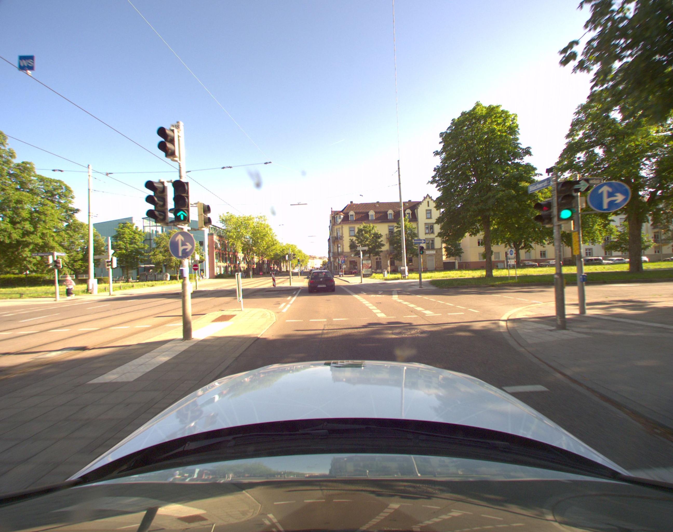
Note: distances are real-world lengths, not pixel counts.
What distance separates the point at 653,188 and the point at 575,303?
63.4ft

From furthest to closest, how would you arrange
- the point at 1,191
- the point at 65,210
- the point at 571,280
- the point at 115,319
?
the point at 65,210 → the point at 1,191 → the point at 571,280 → the point at 115,319

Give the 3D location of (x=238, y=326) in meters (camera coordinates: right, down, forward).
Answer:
(-2.68, 1.59, 6.59)

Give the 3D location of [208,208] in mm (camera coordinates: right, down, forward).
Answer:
(-2932, -1215, 5574)

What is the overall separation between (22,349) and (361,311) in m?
8.11

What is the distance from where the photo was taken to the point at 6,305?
53.5 feet

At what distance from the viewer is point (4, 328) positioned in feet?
25.6

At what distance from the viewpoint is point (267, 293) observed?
1679cm

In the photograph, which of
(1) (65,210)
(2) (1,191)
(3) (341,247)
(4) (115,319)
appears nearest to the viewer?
(4) (115,319)

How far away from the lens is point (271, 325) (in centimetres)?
681

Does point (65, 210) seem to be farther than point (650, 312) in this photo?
Yes

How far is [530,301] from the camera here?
30.5 feet

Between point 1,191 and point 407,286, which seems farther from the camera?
point 1,191

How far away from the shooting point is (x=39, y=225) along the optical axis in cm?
1936

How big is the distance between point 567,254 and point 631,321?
74.6 m

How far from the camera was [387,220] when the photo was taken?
57747 mm

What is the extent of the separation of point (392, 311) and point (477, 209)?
11.4 m

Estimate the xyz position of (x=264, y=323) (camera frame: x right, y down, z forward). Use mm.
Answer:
(-2151, 1628, 7041)

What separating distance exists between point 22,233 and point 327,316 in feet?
81.6

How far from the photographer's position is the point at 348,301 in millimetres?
10936

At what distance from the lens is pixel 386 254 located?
57.4 m

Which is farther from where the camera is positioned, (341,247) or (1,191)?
(341,247)

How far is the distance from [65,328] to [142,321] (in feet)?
6.08
